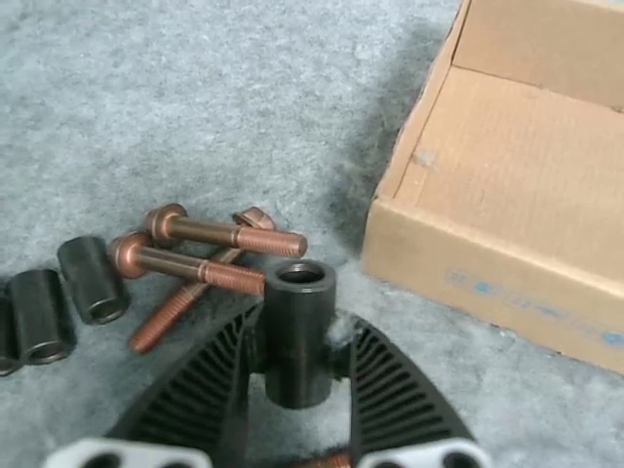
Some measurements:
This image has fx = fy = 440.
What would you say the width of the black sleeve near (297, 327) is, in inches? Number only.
0.8
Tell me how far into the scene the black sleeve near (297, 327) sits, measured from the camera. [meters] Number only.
0.111
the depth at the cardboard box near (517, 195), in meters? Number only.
0.209
